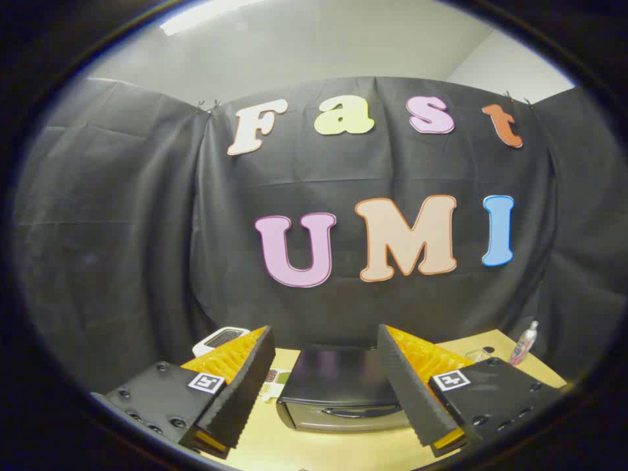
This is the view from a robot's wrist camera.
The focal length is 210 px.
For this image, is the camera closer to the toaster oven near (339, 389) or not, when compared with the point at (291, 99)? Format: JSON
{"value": true}

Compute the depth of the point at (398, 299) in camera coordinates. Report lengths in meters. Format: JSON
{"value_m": 0.670}

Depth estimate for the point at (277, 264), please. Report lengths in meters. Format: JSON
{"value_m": 0.765}

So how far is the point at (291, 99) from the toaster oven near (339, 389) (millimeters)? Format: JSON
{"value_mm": 1125}

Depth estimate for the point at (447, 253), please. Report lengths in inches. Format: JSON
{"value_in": 24.8}

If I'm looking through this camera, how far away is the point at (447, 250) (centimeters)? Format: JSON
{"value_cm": 62.9}

